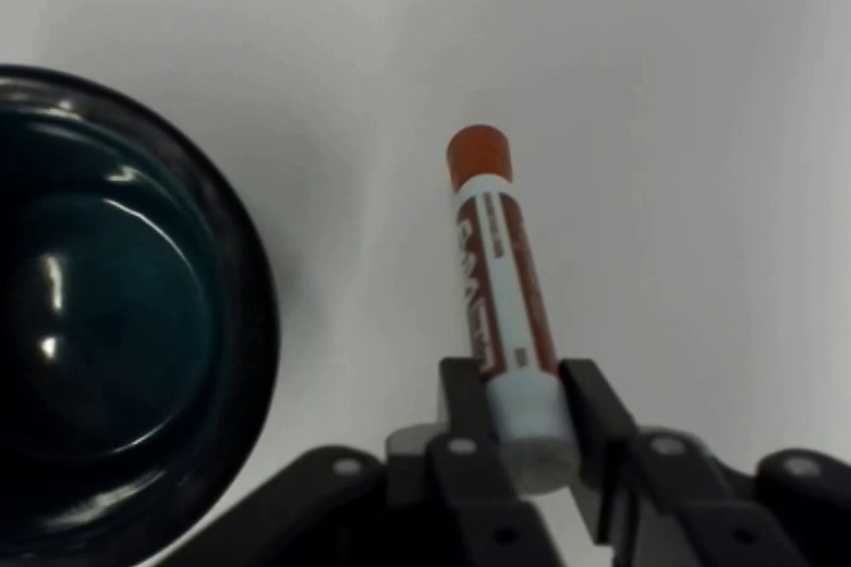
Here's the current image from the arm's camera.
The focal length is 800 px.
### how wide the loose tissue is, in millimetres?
Can't see any loose tissue

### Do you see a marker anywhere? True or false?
True

